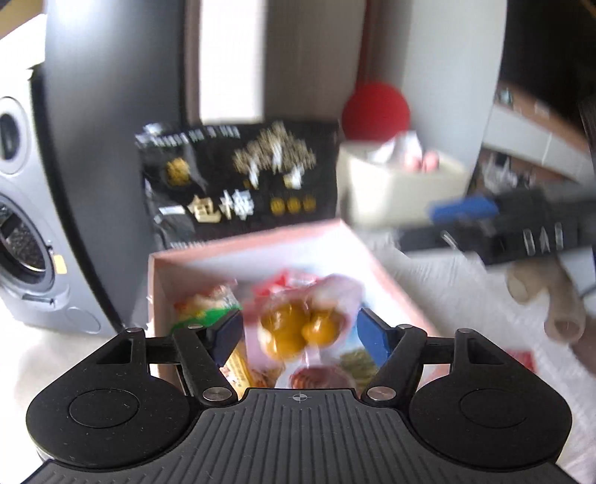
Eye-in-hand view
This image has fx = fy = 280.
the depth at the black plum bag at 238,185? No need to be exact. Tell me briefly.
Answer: About 314 mm.
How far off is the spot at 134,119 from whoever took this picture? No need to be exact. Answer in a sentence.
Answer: It's roughly 394 mm from the lens.
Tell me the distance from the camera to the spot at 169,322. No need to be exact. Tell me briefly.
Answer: Maybe 219 mm.
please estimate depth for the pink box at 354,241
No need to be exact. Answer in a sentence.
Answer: I'd estimate 271 mm.
